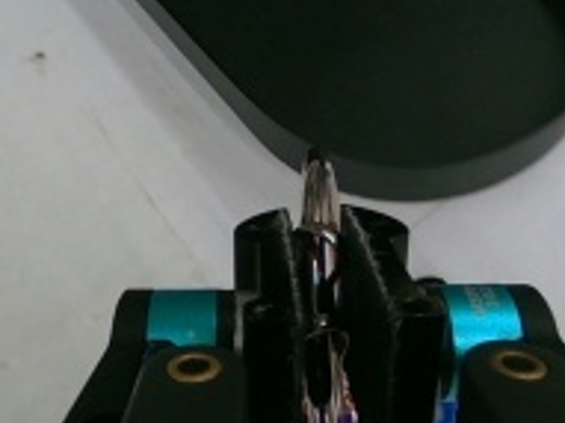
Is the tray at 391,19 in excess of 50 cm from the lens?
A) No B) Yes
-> A
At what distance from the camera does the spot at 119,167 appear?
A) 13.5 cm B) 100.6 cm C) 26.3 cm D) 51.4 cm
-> C
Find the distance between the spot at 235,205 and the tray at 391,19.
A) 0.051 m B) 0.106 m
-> B
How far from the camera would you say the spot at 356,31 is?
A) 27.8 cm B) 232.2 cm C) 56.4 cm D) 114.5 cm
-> A
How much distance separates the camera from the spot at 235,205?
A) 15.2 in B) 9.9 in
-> B
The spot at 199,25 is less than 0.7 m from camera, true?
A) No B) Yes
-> B
